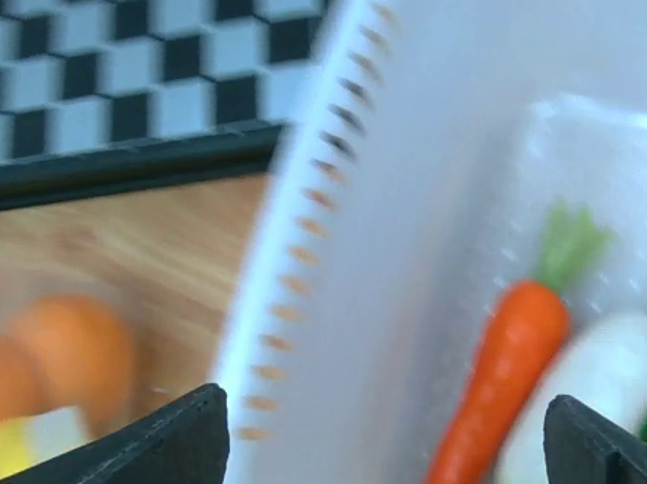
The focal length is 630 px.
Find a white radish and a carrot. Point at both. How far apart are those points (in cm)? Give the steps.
White radish: pixel (608, 369), depth: about 30.6 cm
Carrot: pixel (530, 322), depth: about 32.2 cm
Gap across the image: about 4.2 cm
Depth gap = 32.2 - 30.6 = 1.6 cm
Straight-line distance = sqrt(gap across the image^2 + depth gap^2) = sqrt(4.2^2 + 1.6^2) = 4.5 cm
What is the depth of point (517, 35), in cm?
32.9
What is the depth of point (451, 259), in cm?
38.0
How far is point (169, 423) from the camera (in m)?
0.12
